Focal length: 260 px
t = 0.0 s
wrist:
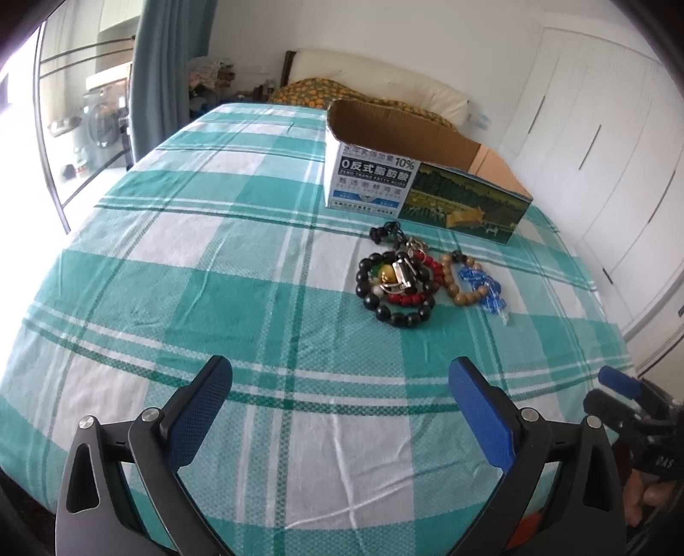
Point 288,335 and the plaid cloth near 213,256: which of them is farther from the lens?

plaid cloth near 213,256

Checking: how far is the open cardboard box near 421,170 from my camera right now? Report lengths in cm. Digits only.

25.5

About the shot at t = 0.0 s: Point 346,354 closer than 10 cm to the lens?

No

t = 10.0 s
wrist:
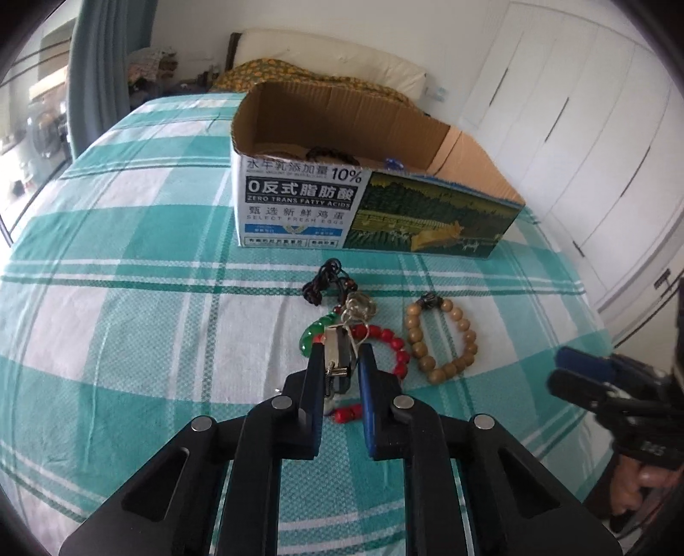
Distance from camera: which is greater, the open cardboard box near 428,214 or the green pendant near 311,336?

open cardboard box

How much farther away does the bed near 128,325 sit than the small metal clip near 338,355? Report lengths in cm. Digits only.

2.1

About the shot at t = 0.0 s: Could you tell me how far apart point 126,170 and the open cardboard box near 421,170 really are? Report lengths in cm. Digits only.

203.2

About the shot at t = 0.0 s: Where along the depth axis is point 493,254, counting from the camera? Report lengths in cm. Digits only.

31.3

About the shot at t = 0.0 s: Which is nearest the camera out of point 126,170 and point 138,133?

point 138,133

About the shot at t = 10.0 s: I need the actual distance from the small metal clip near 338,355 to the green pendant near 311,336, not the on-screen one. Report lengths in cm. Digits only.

5.2

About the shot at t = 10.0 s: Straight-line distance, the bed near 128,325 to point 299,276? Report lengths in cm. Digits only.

13.2

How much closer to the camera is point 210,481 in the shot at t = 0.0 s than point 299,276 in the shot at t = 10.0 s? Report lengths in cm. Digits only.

9.5

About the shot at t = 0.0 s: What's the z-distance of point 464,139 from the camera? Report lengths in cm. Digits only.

39.6

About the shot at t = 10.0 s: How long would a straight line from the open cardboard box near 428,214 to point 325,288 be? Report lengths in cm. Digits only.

10.5

